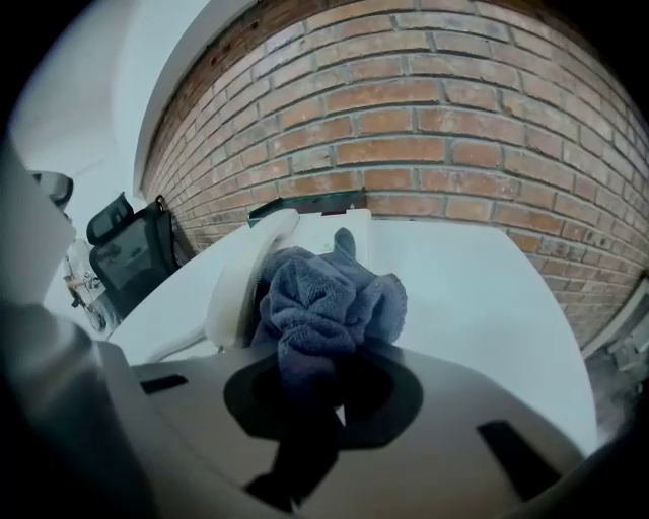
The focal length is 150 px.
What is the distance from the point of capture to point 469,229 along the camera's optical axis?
0.859 feet

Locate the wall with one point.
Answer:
(457, 122)

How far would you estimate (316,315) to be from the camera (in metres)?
0.081

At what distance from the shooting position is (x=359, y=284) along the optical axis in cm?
10.0

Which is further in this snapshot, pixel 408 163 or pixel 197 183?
pixel 197 183

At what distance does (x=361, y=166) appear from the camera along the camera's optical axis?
0.304 m

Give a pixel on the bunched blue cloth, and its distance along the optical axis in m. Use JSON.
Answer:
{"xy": [326, 299], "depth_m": 0.083}

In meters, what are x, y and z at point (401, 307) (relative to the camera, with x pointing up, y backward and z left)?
(-0.034, -0.098, -0.051)

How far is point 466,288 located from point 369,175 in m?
0.285

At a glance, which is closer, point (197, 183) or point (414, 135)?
point (414, 135)

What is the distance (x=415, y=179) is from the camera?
275mm

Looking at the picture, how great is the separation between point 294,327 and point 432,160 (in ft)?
1.189

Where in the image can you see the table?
[477,295]

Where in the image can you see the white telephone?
[243,273]

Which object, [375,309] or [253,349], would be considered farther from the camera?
[375,309]

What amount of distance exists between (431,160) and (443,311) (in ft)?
0.925

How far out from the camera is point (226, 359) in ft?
0.204

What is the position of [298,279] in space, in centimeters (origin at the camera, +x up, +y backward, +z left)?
(-1.2, -9.1, 1.8)

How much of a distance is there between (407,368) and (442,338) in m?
0.112

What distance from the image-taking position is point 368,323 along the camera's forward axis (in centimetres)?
9.7

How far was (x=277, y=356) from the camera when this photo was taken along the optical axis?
74 mm
